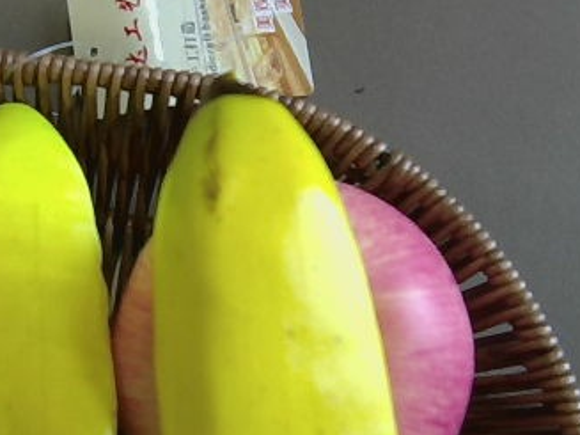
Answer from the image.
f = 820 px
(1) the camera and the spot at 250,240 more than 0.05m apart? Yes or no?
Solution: Yes.
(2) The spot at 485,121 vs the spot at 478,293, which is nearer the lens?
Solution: The spot at 478,293.
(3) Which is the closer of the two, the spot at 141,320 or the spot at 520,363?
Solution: The spot at 141,320.
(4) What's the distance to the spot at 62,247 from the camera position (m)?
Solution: 0.164m.
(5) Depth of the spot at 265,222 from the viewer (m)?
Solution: 0.114m.
